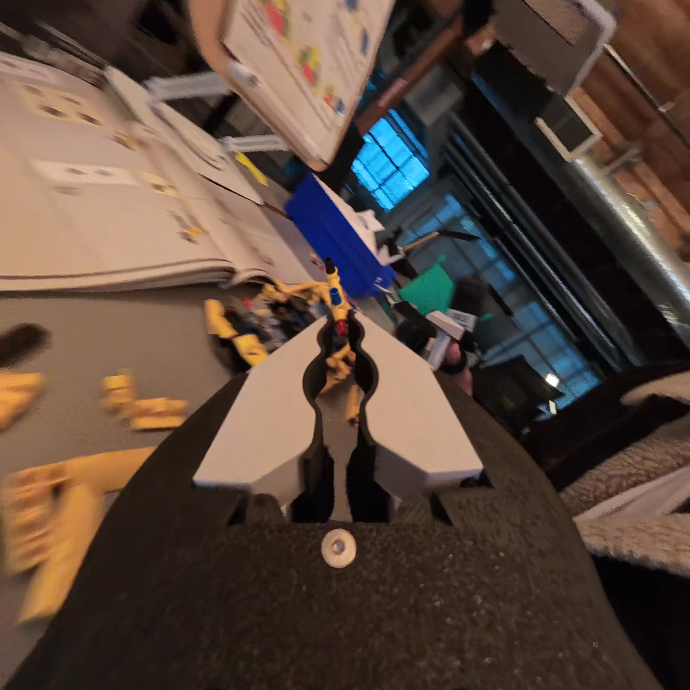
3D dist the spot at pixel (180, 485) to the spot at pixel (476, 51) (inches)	203
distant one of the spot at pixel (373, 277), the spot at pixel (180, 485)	spot at pixel (373, 277)
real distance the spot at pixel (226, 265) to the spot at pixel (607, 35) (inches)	33
